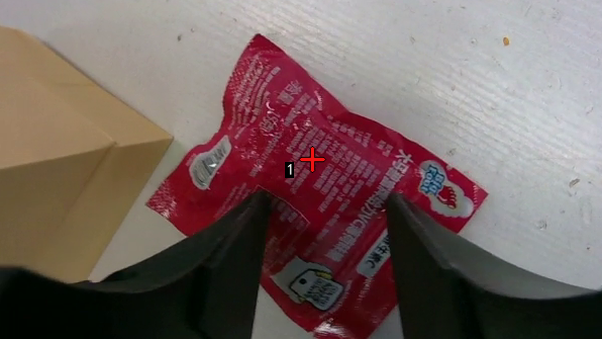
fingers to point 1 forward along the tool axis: 0.3 inches
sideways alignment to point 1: 0.2 inches to the left
